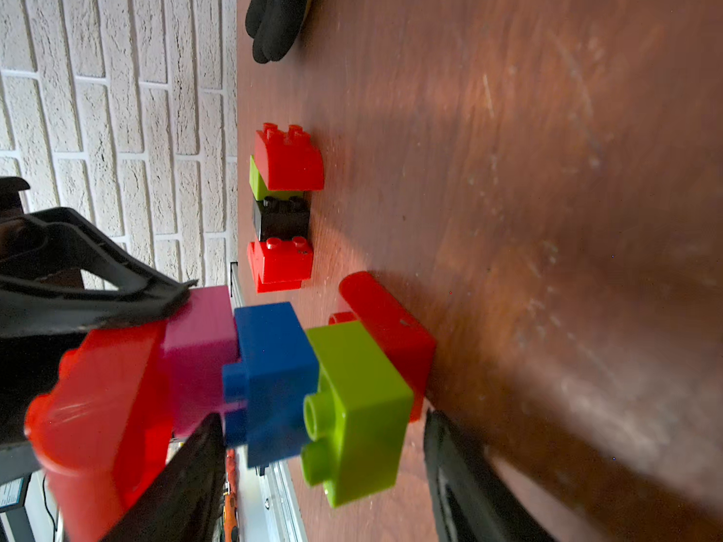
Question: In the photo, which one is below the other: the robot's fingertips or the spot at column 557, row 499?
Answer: the spot at column 557, row 499

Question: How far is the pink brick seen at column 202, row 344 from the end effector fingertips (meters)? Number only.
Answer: 0.04

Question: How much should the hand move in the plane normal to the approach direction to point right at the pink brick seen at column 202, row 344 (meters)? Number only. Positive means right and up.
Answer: (-0.04, 0.02)

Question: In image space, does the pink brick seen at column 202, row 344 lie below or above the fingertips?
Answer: above

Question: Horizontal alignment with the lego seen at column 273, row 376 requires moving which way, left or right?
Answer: left

